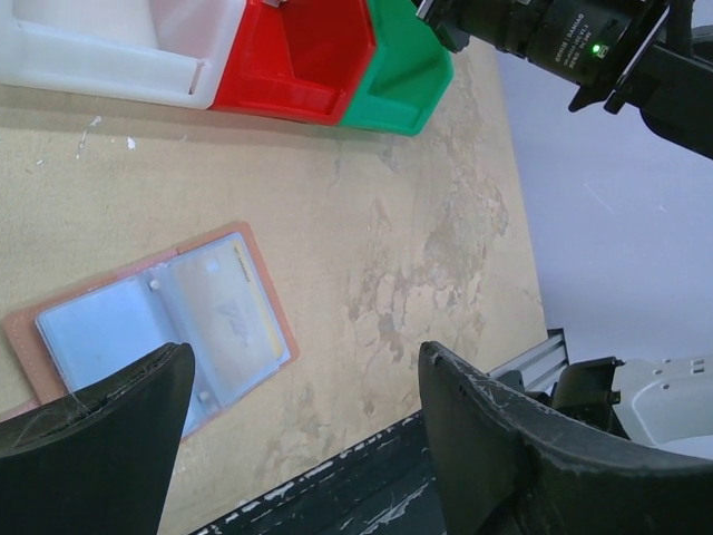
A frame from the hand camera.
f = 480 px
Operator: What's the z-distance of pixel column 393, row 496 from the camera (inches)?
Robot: 15.6
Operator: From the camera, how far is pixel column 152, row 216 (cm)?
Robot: 27.8
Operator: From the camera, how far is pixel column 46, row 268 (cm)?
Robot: 23.0
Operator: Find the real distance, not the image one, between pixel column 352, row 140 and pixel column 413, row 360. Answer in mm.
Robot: 214
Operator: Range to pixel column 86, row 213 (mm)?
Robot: 249
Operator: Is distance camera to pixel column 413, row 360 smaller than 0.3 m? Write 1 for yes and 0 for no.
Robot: 0
